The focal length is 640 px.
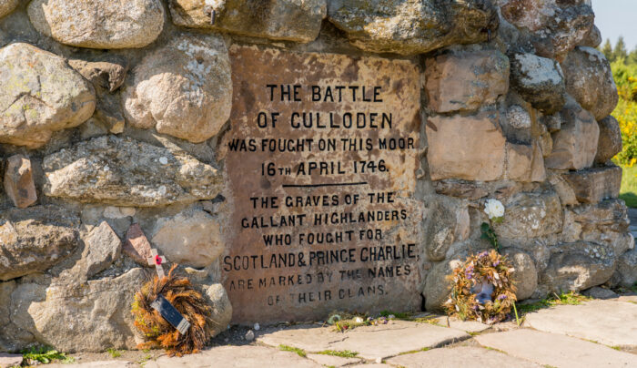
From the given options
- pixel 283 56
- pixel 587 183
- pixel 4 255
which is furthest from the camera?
pixel 587 183

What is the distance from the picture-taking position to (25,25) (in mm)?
2457

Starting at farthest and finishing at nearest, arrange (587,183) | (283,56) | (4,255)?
(587,183) → (283,56) → (4,255)

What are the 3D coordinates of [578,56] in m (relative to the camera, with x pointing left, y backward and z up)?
(-1.57, -3.86, 0.77)

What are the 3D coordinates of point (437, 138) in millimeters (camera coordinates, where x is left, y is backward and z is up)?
(-628, -3385, 238)

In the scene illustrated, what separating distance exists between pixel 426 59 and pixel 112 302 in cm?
198

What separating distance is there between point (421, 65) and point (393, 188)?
67 centimetres

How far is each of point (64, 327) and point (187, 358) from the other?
49 centimetres

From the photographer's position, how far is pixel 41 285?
247cm

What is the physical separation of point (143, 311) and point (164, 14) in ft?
3.93

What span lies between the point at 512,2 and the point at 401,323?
74.2 inches

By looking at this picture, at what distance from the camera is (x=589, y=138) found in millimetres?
3818

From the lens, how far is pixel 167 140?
266 cm

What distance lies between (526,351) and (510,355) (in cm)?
10

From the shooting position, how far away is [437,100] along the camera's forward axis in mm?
3354

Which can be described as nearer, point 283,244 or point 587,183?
point 283,244

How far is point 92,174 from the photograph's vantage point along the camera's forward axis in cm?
248

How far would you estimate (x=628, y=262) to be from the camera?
12.7 feet

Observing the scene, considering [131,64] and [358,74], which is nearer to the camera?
[131,64]

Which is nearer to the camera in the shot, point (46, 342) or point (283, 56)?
point (46, 342)

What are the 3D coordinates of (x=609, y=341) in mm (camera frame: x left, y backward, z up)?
(-1302, -2865, -703)

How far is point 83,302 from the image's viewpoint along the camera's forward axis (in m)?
2.49

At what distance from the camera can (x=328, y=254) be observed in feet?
10.5
